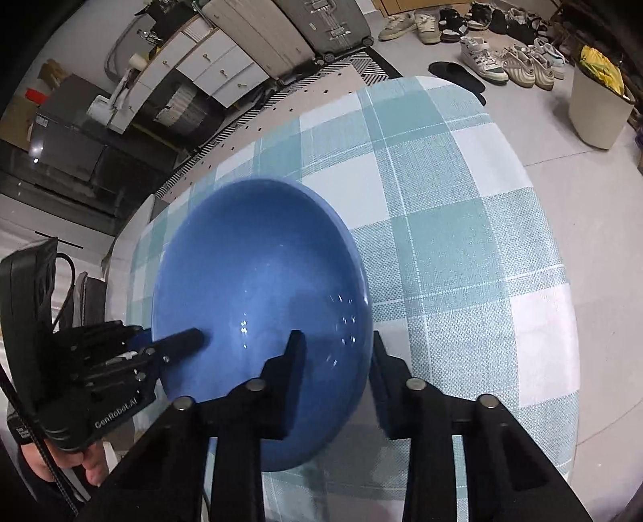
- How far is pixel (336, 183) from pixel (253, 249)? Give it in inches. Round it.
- 4 in.
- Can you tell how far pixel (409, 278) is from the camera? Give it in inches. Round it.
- 7 in.
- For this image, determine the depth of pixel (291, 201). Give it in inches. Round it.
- 5 in.
